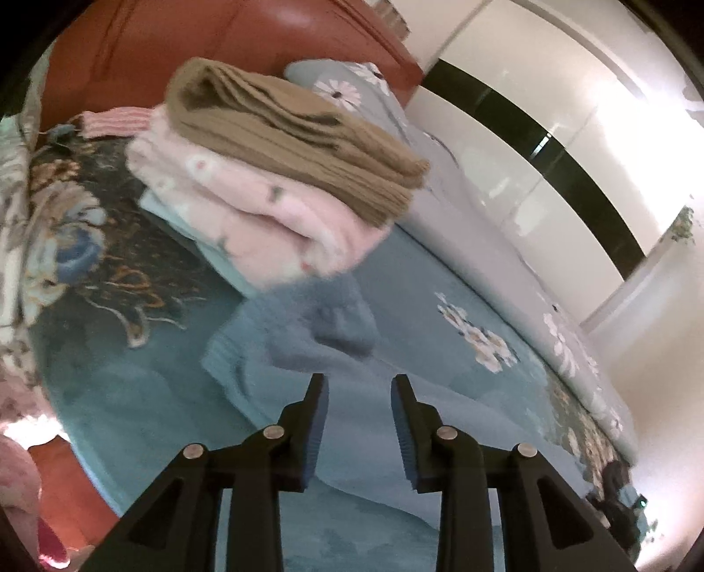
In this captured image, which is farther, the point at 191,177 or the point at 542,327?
the point at 542,327

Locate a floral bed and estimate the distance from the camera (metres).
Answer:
(132, 387), 0.139 metres

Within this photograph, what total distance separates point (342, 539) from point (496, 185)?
194.6cm

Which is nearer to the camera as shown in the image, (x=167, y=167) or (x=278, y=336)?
(x=278, y=336)

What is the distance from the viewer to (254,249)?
196 millimetres

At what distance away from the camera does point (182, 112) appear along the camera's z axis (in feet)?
0.552

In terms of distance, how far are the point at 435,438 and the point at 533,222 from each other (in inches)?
77.33

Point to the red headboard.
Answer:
[221, 38]

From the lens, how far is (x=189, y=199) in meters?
0.197

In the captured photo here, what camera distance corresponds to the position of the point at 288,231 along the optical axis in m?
0.199

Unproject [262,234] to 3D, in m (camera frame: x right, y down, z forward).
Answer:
(-0.073, -0.058, 0.196)

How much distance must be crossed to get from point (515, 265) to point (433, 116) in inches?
48.90

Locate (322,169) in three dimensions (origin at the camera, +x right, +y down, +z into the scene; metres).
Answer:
(-0.025, -0.105, 0.182)

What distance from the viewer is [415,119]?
150.1cm

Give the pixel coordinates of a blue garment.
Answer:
(307, 335)

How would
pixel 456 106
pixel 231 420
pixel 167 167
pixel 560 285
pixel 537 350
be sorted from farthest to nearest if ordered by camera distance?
pixel 560 285 > pixel 456 106 > pixel 537 350 > pixel 167 167 > pixel 231 420

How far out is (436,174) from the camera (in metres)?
0.959

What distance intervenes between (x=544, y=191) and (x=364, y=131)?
1849 mm

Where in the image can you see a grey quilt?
(484, 229)

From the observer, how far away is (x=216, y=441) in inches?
6.08

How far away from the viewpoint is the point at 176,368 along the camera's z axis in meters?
0.170
